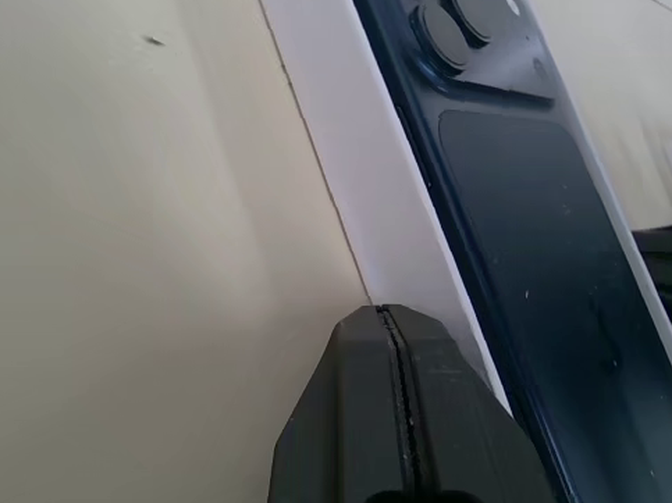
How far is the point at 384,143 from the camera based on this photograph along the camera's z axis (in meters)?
0.103

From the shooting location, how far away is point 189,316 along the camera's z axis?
8.7 centimetres

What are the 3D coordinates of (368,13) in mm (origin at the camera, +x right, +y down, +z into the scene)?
(6, -47, 109)

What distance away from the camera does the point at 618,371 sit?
12.1cm

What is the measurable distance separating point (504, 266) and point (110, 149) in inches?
2.85

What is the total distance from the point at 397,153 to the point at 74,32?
0.059 m

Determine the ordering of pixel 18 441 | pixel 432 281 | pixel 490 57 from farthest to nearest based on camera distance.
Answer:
pixel 490 57 > pixel 432 281 > pixel 18 441

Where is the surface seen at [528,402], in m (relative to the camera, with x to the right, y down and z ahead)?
(0.034, 0.027, 0.095)

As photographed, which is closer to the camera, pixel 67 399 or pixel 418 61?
pixel 67 399

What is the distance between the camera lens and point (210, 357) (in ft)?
0.284

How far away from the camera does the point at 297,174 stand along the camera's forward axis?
111 millimetres

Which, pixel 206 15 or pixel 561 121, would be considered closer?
pixel 206 15

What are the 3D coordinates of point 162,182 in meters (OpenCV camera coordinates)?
(-0.030, -0.012, 0.093)

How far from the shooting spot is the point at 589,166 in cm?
15.5

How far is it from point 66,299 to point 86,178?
20 mm

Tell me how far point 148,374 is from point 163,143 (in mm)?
41

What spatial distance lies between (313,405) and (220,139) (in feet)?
0.184

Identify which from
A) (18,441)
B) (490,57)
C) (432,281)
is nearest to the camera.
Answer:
(18,441)

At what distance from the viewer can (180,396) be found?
81 mm

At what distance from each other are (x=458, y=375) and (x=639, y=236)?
0.448ft

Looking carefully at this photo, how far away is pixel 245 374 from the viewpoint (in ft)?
0.294

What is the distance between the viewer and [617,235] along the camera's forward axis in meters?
0.150
